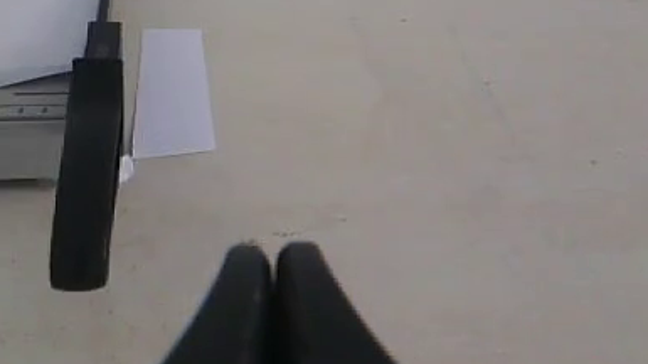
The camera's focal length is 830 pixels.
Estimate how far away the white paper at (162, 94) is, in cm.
42.7
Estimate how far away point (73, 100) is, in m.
0.311
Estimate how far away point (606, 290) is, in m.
0.344
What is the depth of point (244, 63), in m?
0.455
